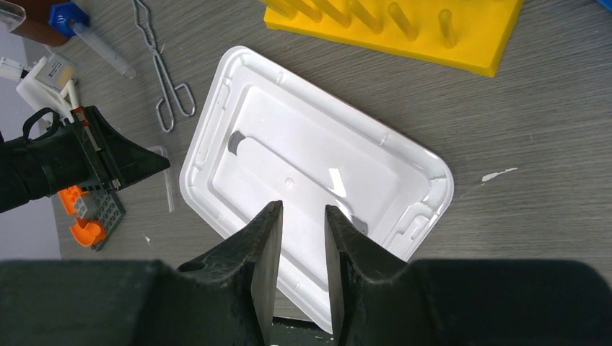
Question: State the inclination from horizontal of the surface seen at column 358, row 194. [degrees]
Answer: 0°

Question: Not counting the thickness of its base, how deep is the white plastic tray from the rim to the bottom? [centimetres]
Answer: 1.2cm

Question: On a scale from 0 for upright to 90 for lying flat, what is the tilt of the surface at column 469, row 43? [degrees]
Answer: 88°

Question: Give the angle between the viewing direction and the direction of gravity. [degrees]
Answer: 30°

